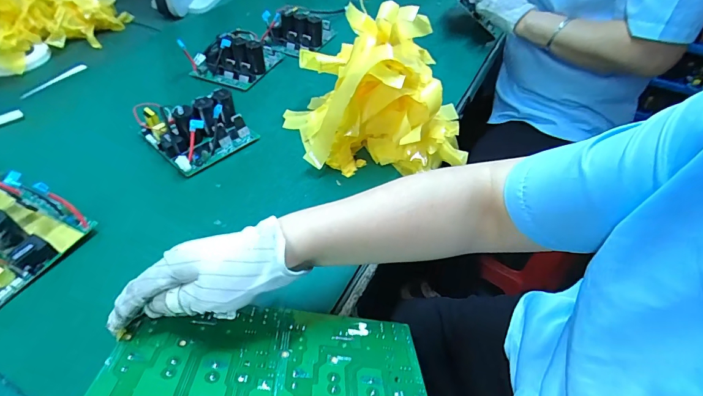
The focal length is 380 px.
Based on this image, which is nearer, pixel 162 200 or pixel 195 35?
pixel 162 200

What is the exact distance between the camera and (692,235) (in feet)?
0.667

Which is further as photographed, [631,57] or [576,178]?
[631,57]

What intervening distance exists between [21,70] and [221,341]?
2.298 ft

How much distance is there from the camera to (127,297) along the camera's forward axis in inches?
10.96

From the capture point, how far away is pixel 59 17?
0.730 meters

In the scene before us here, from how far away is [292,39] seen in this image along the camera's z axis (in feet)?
2.539

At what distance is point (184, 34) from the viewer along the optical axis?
0.822m

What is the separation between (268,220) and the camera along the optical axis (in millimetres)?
317

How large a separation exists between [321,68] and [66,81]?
0.482 m

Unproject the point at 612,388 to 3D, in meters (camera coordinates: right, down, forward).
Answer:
(0.171, 0.126, 0.251)

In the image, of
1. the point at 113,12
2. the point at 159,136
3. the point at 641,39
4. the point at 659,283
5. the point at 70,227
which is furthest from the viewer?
the point at 113,12

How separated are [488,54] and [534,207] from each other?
23.41 inches

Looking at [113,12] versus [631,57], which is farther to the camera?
[113,12]

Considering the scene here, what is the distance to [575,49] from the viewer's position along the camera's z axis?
669mm

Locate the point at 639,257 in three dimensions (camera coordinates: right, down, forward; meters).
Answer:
(0.169, 0.035, 0.224)

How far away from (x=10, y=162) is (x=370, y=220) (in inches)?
21.06

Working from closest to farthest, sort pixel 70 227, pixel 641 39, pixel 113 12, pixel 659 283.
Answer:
1. pixel 659 283
2. pixel 70 227
3. pixel 641 39
4. pixel 113 12

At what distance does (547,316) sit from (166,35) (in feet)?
2.857

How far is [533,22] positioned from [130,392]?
82.0 cm

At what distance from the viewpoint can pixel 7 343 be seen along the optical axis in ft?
1.142

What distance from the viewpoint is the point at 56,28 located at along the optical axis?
725mm

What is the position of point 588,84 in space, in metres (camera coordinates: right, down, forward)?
(0.463, -0.221, 0.746)
